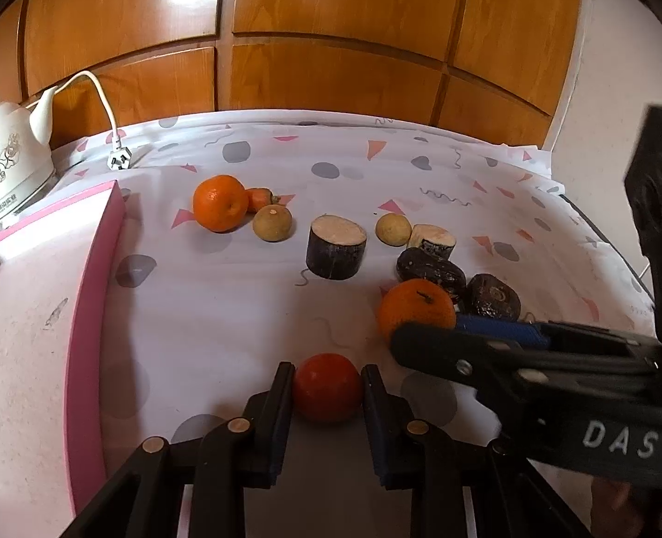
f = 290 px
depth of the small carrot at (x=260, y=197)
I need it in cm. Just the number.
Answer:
20.8
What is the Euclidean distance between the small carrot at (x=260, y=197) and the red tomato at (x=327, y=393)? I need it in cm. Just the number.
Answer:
16.0
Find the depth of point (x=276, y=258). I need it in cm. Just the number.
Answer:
18.1
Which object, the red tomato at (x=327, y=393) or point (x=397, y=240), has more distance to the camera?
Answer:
point (x=397, y=240)
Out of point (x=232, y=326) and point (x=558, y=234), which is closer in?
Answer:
point (x=232, y=326)
